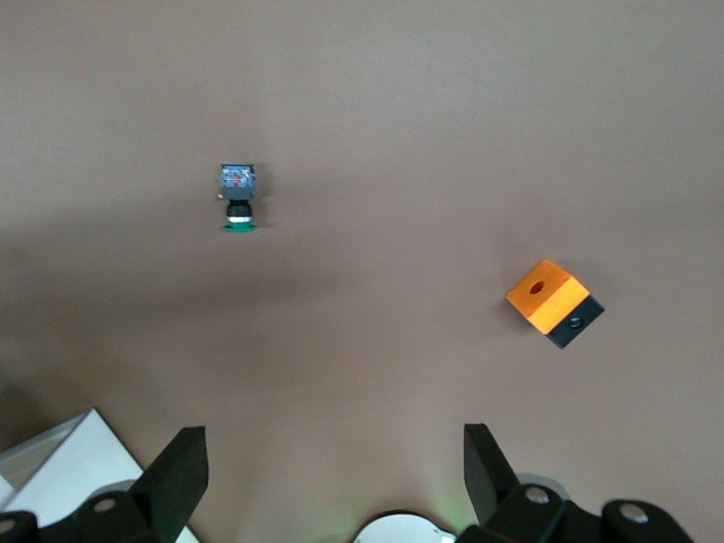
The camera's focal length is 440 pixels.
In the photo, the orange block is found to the right of the gripper.
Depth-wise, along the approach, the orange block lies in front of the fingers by 35.7 cm.
